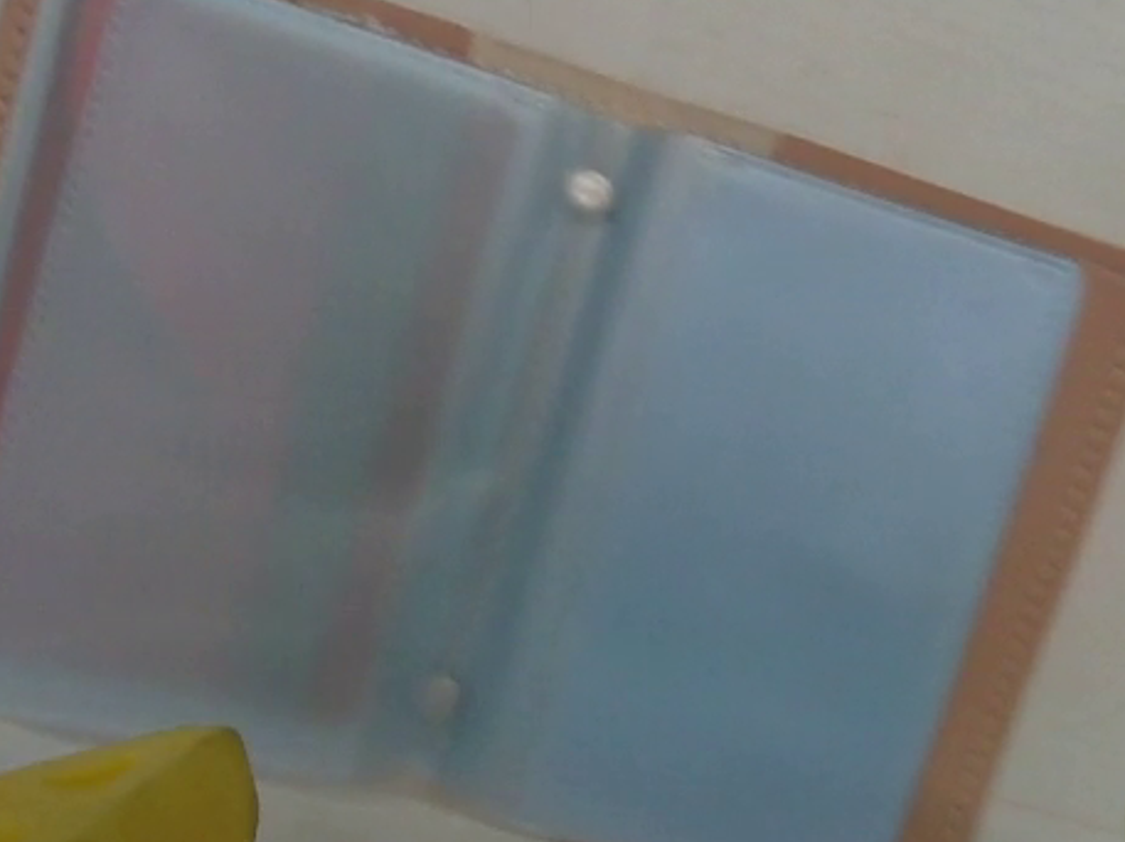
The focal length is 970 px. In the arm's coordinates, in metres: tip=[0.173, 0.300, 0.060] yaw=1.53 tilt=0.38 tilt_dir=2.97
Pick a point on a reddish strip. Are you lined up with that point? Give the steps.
Reddish strip: pixel (13, 338)
Spot straight below the gripper: (679, 659)
Gap right in the picture ≈ -0.084 m
Gap up in the picture ≈ 0.043 m
Picture right, in the arm's axes = (cos(yaw), sin(yaw)) = (cos(1.53), sin(1.53)) = (0.041, 0.999)
Picture up, in the arm's axes = (-sin(yaw), cos(yaw)) = (-0.999, 0.041)
Move = gap right · picture right + gap up · picture up = -0.084 · (0.041, 0.999) + 0.043 · (-0.999, 0.041) = (-0.046, -0.082) m
Target = tip + move = (0.173, 0.300) + (-0.046, -0.082) = (0.127, 0.218) m
Length of the move = √((-0.046)² + (-0.082)²) = 0.094 m
Lined up (within 0.02 m)? 0.094 ≥ 0.02, so no
